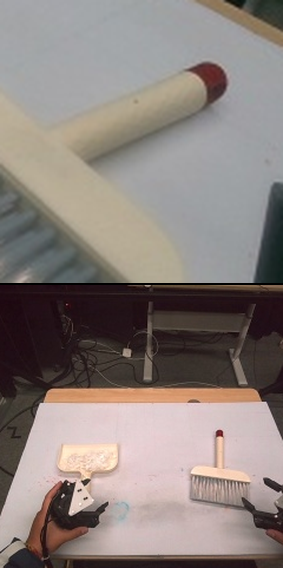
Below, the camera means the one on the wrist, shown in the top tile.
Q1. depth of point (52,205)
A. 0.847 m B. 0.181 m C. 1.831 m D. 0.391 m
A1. B.

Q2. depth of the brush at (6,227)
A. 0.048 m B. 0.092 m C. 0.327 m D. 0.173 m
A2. D.

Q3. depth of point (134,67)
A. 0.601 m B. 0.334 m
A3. B.

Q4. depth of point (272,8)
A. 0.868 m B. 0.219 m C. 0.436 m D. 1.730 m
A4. D.

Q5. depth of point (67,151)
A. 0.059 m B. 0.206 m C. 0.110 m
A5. B.

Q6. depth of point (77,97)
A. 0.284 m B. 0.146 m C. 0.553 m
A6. A.

